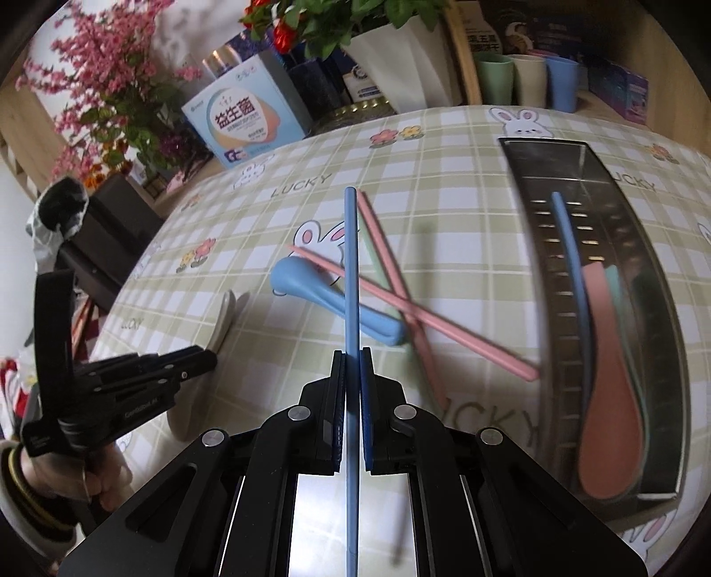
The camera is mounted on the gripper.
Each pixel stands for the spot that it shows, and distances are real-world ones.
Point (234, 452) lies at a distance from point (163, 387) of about 10.7 cm.
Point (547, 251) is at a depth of 16.1 cm.
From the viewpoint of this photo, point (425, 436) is 6.8 cm away.
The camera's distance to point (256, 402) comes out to 18.1 cm.
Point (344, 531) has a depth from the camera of 11.2 cm.
